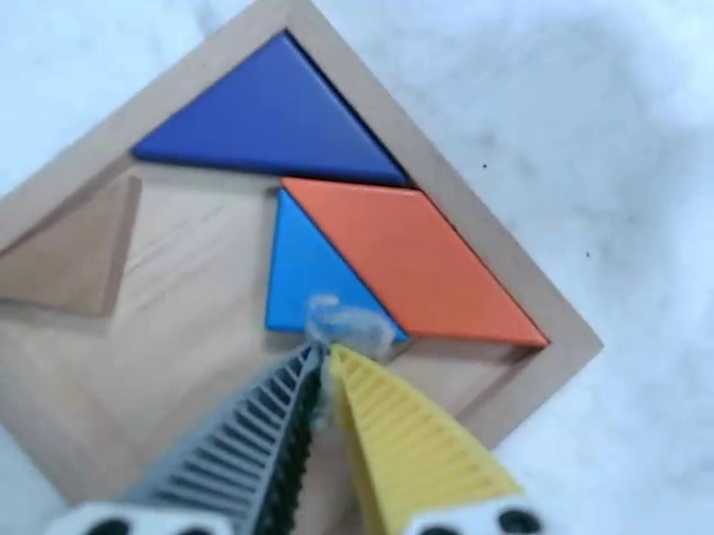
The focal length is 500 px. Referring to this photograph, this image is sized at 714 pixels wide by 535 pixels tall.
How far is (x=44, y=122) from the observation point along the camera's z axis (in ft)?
0.43

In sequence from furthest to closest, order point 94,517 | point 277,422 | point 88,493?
point 88,493
point 277,422
point 94,517

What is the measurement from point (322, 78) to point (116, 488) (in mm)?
111

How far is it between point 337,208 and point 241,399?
5.0cm

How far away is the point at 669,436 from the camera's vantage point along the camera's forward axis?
0.13m

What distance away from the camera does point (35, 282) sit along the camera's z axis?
0.397 ft

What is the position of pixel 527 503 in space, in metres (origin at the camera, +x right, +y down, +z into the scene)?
(0.026, 0.036, 0.078)

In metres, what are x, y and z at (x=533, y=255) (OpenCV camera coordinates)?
(0.046, -0.003, 0.132)

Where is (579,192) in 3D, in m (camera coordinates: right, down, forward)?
(0.059, -0.020, 0.134)

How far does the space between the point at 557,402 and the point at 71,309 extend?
4.82 inches

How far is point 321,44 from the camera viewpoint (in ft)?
0.41

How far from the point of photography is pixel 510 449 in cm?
12.7

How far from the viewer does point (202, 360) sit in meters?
0.12

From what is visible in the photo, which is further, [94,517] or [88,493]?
[88,493]

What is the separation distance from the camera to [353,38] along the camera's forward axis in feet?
0.45

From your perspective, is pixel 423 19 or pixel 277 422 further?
pixel 423 19

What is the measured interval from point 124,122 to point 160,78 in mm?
14

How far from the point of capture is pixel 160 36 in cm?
13.5

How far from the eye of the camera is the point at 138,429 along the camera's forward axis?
0.405 feet

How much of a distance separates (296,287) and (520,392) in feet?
0.20

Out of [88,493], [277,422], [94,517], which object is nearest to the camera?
[94,517]

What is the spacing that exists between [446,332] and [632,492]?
63 mm

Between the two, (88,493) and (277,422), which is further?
(88,493)
